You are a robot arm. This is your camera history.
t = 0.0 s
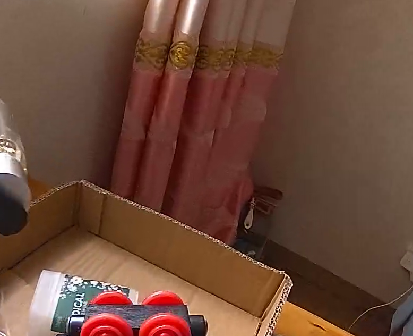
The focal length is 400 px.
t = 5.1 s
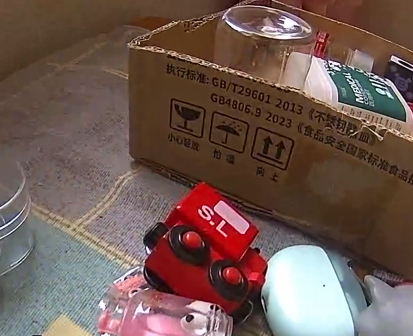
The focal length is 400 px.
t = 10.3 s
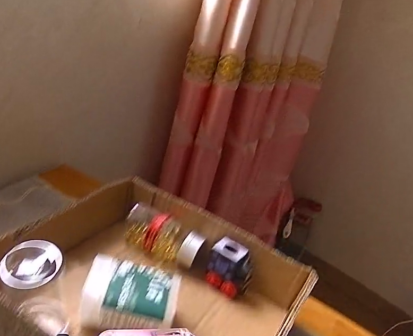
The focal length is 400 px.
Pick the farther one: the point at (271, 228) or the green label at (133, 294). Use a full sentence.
Between the point at (271, 228) and the green label at (133, 294), the one lying at greater depth is the point at (271, 228).

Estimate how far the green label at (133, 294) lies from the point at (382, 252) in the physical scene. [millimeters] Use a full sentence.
The vector from the point at (382, 252) to the green label at (133, 294) has a length of 1231 millimeters.

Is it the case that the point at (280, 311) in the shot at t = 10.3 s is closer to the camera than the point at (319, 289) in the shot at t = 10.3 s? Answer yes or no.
Yes

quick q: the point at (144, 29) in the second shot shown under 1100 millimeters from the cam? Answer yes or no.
Yes

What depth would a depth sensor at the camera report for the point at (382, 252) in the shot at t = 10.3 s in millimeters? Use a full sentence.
The distance between the lens and the point at (382, 252) in the shot at t = 10.3 s is 1316 millimeters.

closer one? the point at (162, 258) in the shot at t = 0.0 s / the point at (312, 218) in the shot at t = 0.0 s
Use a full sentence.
Between the point at (162, 258) in the shot at t = 0.0 s and the point at (312, 218) in the shot at t = 0.0 s, the lens is nearest to the point at (162, 258) in the shot at t = 0.0 s.

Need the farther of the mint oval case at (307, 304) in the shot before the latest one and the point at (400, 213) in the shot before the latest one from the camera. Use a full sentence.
Of the mint oval case at (307, 304) in the shot before the latest one and the point at (400, 213) in the shot before the latest one, the camera is farther from the point at (400, 213) in the shot before the latest one.

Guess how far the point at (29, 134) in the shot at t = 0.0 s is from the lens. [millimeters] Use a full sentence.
The distance from the camera to the point at (29, 134) in the shot at t = 0.0 s is 574 millimeters.

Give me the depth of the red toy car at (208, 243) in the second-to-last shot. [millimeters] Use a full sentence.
The depth of the red toy car at (208, 243) in the second-to-last shot is 158 millimeters.

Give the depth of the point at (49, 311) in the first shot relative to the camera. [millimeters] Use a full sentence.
The distance from the camera to the point at (49, 311) in the first shot comes out to 261 millimeters.

